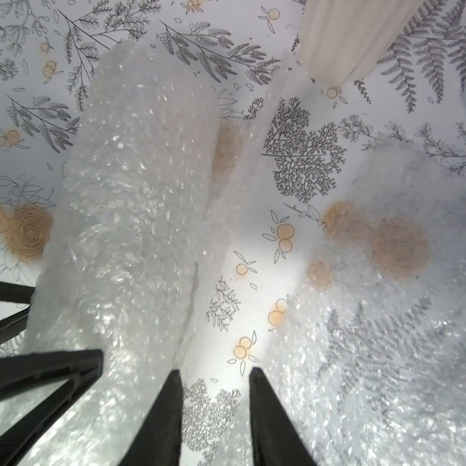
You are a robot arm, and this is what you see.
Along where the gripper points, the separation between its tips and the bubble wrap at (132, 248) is 6.5 cm.
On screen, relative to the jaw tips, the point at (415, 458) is lower.
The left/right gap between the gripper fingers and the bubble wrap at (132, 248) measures 4.6 cm left.
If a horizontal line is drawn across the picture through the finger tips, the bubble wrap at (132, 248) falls above it.
